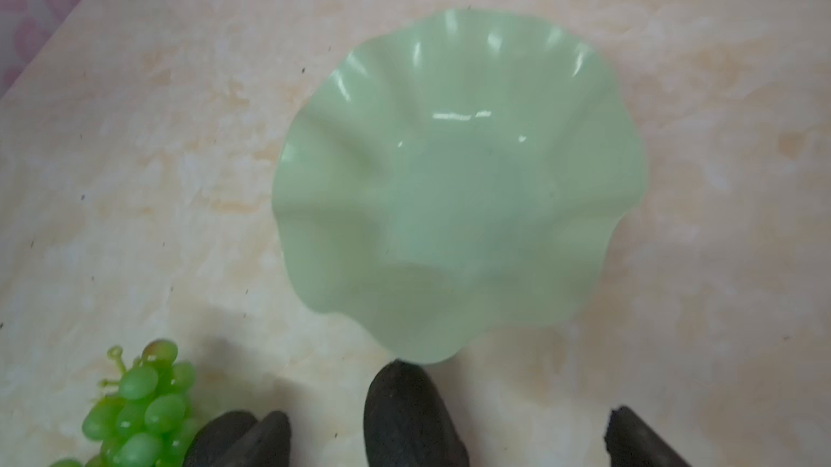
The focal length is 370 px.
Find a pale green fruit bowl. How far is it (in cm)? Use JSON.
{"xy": [457, 177], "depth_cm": 27.8}
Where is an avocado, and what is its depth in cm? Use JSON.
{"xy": [418, 458], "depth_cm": 17.7}
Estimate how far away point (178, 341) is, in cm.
28.2
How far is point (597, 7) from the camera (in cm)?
32.2
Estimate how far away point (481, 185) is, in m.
0.271
